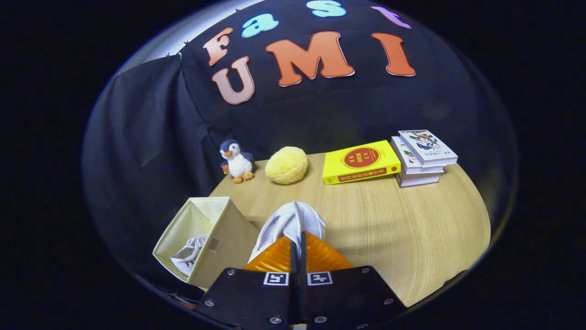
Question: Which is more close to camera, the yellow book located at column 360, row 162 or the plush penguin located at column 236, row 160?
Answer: yellow book

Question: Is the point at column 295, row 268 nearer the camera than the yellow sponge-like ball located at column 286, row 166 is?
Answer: yep

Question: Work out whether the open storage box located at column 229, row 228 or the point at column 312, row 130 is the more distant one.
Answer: point at column 312, row 130

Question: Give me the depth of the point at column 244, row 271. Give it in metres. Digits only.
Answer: 0.066

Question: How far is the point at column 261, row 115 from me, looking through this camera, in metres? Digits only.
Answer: 0.760

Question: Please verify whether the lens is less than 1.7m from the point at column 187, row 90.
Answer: yep

